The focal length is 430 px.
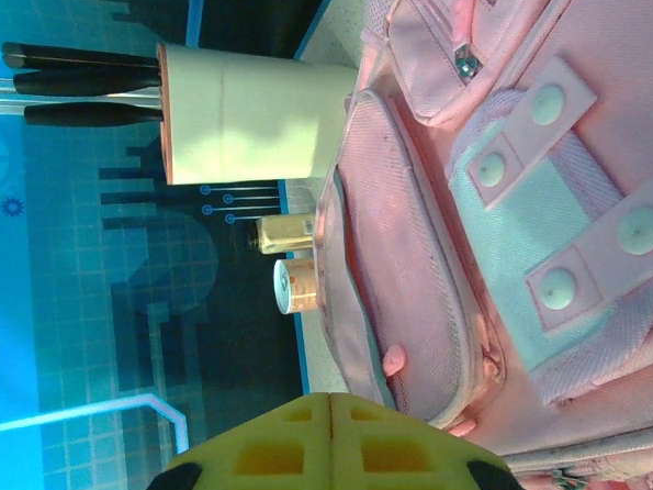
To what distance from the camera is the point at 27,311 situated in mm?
652

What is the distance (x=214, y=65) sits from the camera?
0.400 meters

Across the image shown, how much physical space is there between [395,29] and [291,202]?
1.561 feet

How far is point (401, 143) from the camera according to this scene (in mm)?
249

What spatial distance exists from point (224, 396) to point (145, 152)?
1.455ft

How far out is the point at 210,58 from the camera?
401mm

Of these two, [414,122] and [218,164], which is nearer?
[414,122]

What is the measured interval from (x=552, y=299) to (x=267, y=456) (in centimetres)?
13.0

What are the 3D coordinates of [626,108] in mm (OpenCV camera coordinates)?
(96, -44, 137)

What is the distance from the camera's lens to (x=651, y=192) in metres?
0.128

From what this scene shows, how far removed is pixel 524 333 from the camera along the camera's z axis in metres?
0.171

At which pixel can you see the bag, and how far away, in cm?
(491,241), 18.7 cm

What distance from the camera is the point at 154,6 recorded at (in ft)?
1.862

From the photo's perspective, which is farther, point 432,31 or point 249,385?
point 249,385

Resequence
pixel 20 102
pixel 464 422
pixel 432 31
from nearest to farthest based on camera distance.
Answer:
pixel 464 422
pixel 432 31
pixel 20 102

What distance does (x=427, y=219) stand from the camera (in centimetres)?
22.3

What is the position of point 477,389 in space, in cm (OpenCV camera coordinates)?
(6.9, 6.6, 19.4)

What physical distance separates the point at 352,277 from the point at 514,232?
0.152 m
